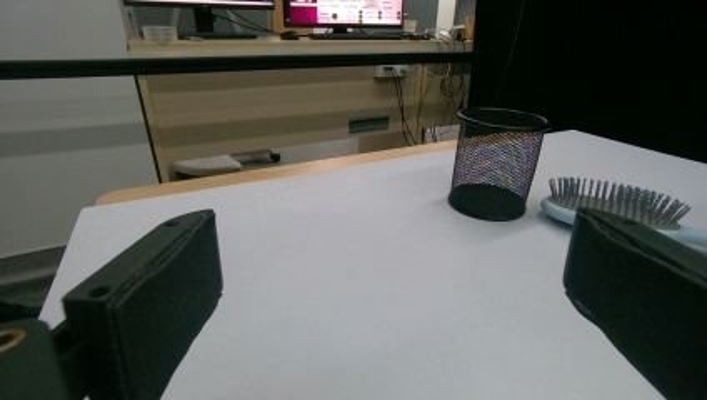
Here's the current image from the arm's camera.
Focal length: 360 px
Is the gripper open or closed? It is open.
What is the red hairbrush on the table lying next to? The hairbrush is light blue rather than red, and it is lying next to a black mesh holder.
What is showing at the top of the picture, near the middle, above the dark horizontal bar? It is a computer monitor with a pink and white display.
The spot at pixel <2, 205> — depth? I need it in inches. 46.0 in.
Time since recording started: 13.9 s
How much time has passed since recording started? 13.9 seconds have passed since recording started.
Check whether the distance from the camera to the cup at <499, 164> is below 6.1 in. No.
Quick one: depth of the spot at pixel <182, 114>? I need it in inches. 52.0 in.
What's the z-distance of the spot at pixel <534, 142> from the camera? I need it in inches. 13.3 in.
